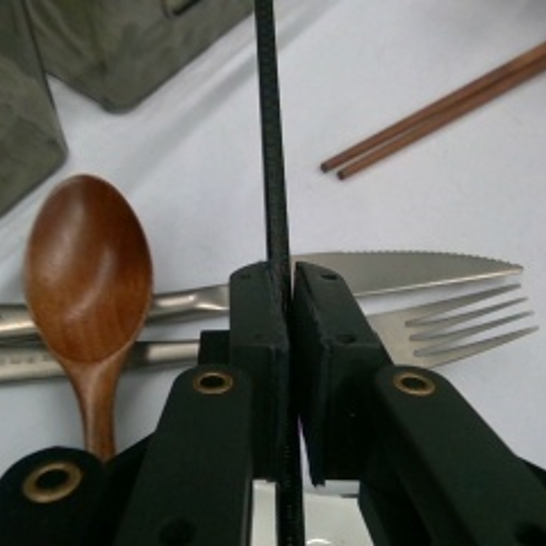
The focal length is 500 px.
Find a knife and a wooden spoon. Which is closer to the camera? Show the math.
Knife: pixel (403, 271), depth ≈ 19.0 cm
Wooden spoon: pixel (87, 267), depth ≈ 17.0 cm
Depths: 17.0 < 19.0
Closer: wooden spoon
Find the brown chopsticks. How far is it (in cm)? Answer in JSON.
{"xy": [487, 85], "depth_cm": 25.7}
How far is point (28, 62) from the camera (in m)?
0.17
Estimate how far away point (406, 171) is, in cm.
22.4
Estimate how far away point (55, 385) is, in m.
0.17
